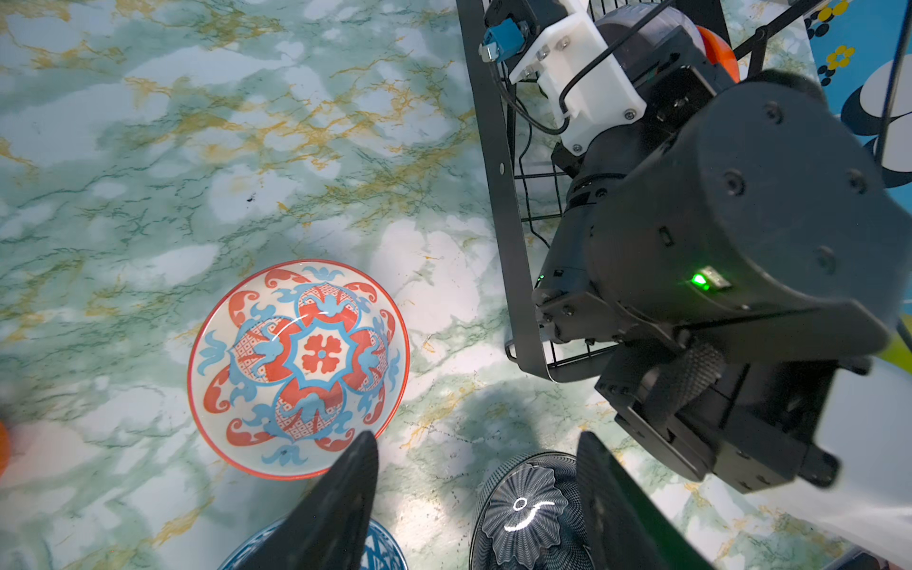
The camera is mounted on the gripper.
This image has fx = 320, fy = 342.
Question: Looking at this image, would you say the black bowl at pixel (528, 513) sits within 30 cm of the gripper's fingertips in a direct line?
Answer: Yes

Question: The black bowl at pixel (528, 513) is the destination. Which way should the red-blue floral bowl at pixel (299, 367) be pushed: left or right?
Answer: right

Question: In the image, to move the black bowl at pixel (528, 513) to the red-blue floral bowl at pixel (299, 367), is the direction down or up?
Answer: up

